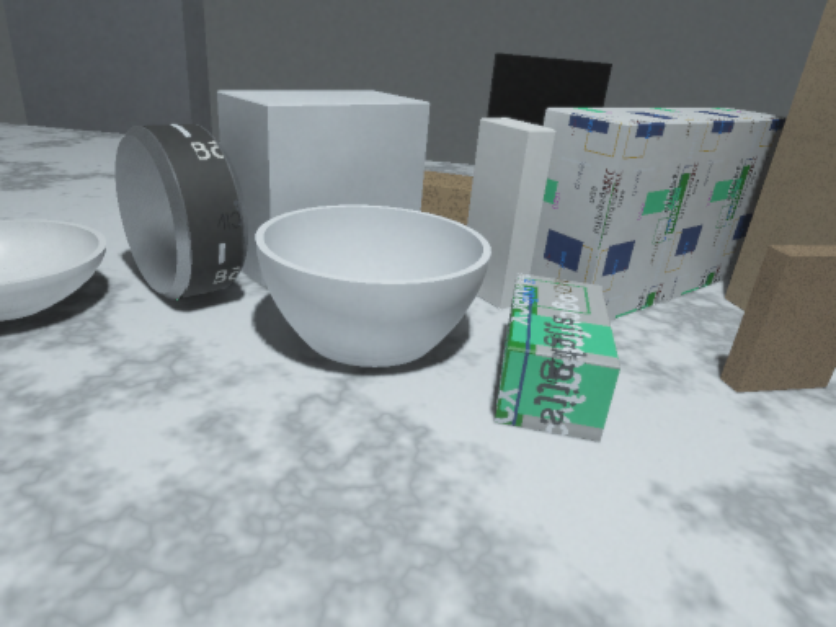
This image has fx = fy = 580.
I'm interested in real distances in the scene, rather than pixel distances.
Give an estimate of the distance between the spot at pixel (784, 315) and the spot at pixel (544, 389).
11.7 cm
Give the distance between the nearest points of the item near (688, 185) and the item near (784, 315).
6.6 cm
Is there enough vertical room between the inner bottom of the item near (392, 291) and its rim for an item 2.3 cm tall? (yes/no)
yes
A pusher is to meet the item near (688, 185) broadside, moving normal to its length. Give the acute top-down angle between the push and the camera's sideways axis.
50 degrees
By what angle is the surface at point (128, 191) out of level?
90 degrees
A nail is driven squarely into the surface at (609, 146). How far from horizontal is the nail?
0 degrees
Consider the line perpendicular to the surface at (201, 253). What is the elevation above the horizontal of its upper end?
10 degrees
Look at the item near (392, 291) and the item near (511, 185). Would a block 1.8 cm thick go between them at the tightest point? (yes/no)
yes
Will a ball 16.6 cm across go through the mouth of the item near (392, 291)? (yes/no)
no
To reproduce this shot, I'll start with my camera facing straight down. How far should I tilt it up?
64 degrees
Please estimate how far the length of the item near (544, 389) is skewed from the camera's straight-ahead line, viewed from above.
9 degrees
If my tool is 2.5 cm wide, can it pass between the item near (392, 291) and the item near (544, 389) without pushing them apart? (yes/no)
no
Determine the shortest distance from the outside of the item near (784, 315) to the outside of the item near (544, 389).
6.1 cm
